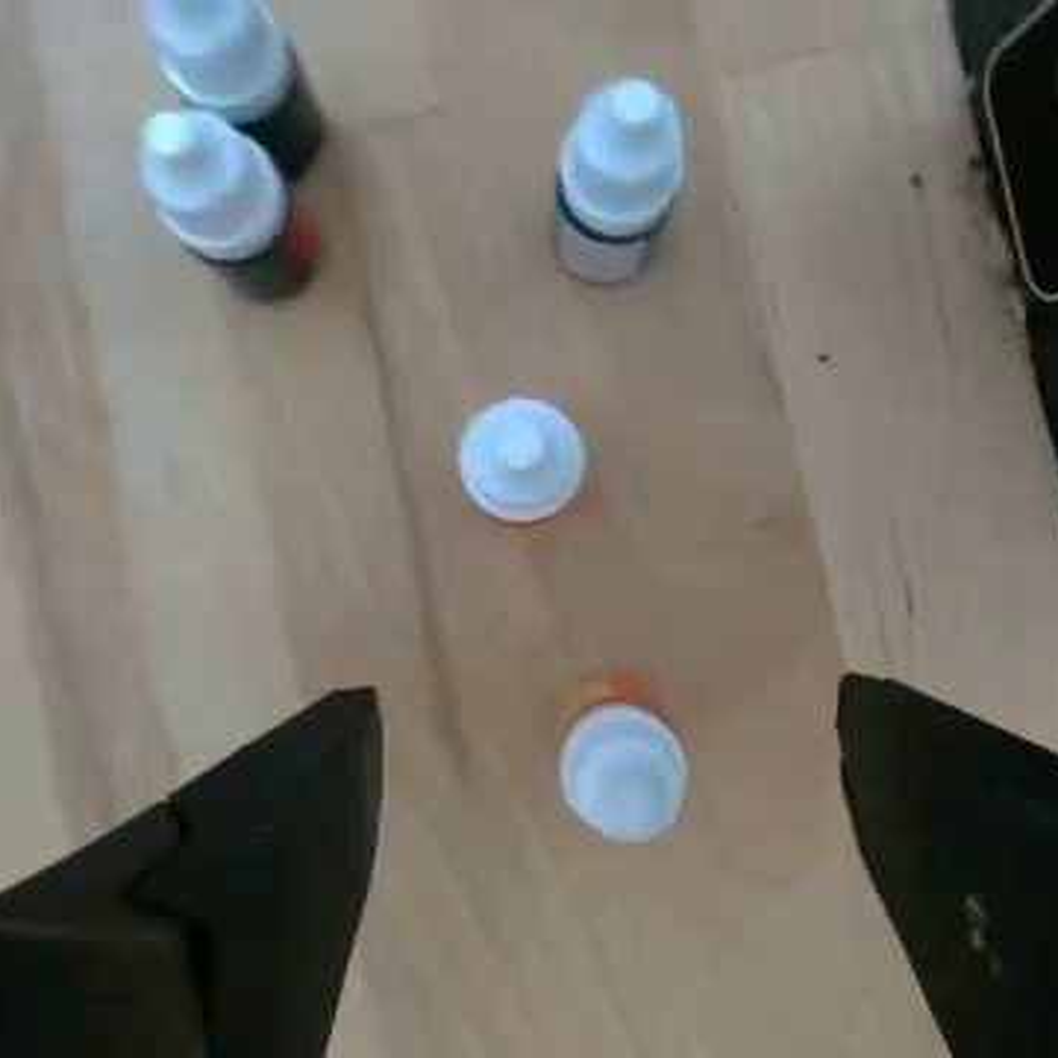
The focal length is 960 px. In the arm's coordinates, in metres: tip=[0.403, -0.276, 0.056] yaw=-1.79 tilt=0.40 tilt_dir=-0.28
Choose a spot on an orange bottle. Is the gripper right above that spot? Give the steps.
Orange bottle: at (615, 759)
Spot straight below the gripper: (566, 665)
Error right in the picture ≈ 0.003 m
Error up in the picture ≈ -0.010 m
Picture right, in the arm's axes = (cos(yaw), sin(yaw)) = (cos(-1.79), sin(-1.79)) = (-0.217, -0.976)
Picture up, in the arm's axes = (-sin(yaw), cos(yaw)) = (0.976, -0.217)
Move = error right × picture right + error up × picture up = 0.003 × (-0.217, -0.976) + (-0.010) × (0.976, -0.217) = (-0.010, -0.001) m
New position = tip + move = (0.403, -0.276) + (-0.010, -0.001) = (0.393, -0.277) m
Distance to move = √((-0.010)² + (-0.001)²) = 0.010 m
Lined up (within 0.02 m)? 0.010 < 0.02, so yes
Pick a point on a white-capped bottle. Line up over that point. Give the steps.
White-capped bottle: at (518, 462)
Spot straight below the gripper: (566, 665)
Error right in the picture ≈ -0.009 m
Error up in the picture ≈ 0.029 m
Picture right, in the arm's axes = (cos(yaw), sin(yaw)) = (cos(-1.79), sin(-1.79)) = (-0.217, -0.976)
Picture up, in the arm's axes = (-sin(yaw), cos(yaw)) = (0.976, -0.217)
Move = error right × picture right + error up × picture up = -0.009 × (-0.217, -0.976) + 0.029 × (0.976, -0.217) = (0.030, 0.002) m
New position = tip + move = (0.403, -0.276) + (0.030, 0.002) = (0.433, -0.274) m
Distance to move = √(0.030² + 0.002²) = 0.030 m
Lined up before the move (within 0.02 m)? 0.030 ≥ 0.02, so no
